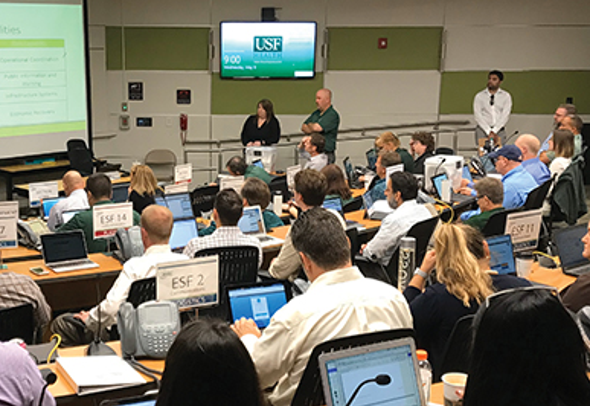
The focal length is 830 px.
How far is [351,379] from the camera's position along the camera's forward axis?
9.48 ft

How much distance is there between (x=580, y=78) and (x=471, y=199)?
6965 millimetres

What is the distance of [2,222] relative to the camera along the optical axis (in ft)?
20.6

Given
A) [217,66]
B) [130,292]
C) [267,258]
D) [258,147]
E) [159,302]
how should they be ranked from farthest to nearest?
[217,66], [258,147], [267,258], [130,292], [159,302]

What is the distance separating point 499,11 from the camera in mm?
13808

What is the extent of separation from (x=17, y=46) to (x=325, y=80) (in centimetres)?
498

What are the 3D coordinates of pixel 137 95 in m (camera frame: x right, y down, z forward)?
(-2.59, -1.77, 13.53)

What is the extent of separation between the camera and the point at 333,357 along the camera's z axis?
283 centimetres

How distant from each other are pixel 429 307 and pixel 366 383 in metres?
1.05

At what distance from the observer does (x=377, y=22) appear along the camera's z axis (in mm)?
13757

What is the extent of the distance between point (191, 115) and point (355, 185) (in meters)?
4.75

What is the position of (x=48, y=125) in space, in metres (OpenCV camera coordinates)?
(-3.63, -1.13, 11.96)

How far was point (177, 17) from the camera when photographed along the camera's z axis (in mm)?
13413

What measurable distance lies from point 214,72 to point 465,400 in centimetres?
1179

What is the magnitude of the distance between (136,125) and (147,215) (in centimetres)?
905

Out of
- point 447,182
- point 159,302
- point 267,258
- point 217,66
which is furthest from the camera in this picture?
point 217,66

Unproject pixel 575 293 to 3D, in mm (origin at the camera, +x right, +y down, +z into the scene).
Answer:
(1390, 455, 4272)

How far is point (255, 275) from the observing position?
5.56 metres

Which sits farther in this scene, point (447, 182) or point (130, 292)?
point (447, 182)

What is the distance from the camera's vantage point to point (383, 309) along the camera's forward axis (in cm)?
349

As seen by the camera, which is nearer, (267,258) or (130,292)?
(130,292)

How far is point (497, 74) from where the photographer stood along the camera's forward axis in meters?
12.9

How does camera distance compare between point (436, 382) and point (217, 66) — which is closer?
point (436, 382)
